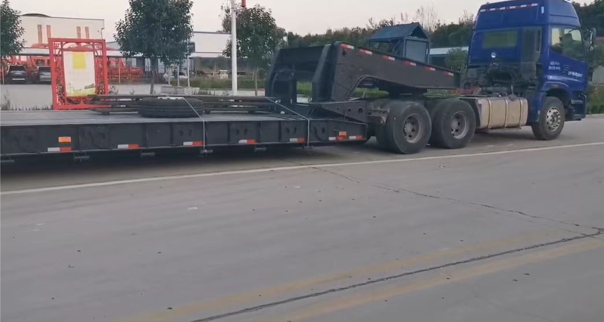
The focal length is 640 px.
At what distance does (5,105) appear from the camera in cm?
2244

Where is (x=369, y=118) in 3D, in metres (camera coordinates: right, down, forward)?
(1.47, -0.93, 13.99)

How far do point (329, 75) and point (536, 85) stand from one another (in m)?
6.35

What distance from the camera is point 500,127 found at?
16172mm

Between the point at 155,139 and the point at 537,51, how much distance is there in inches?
404

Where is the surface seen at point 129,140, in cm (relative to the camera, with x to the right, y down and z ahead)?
(-290, -34, 1075)

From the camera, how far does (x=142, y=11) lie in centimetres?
2569

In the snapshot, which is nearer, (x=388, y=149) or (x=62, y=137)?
(x=62, y=137)

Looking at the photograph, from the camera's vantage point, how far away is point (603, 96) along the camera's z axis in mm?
32250

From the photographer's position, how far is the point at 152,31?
26.1 m

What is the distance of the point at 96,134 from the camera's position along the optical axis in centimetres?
1043

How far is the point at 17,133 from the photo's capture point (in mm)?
9781

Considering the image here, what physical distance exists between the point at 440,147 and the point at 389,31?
18.9ft

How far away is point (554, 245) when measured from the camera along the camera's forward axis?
6.98 meters

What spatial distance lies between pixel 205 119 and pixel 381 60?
4362mm

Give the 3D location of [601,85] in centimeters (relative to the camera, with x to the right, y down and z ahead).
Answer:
(2097, -528, 4481)

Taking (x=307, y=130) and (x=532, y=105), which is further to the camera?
(x=532, y=105)

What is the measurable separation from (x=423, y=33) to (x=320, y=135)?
8.20 m

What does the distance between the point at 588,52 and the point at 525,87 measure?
204cm

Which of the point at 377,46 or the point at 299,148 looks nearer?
the point at 299,148

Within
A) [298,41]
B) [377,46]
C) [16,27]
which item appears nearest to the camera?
[377,46]

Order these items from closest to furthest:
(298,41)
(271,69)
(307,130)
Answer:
(307,130)
(271,69)
(298,41)

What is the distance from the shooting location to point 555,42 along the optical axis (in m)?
16.3
